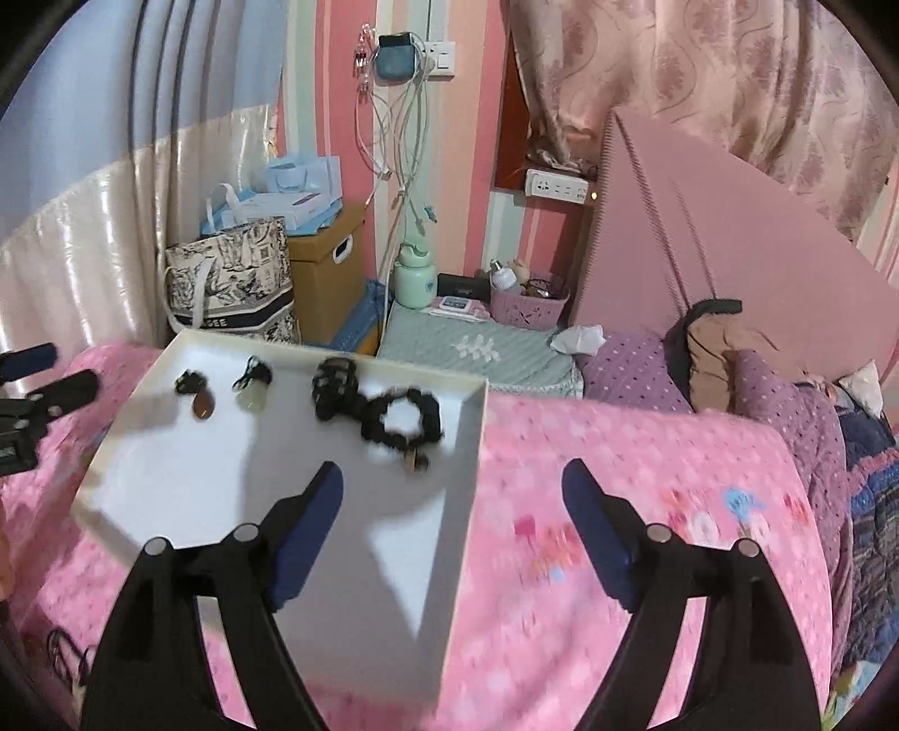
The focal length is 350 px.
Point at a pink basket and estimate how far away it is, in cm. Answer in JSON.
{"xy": [532, 313], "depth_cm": 82.3}
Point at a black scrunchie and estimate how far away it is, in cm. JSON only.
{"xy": [335, 384], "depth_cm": 25.5}
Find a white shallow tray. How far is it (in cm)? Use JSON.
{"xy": [369, 623], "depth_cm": 17.1}
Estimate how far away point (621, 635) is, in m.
0.159
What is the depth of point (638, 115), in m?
0.510
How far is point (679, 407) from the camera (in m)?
0.620
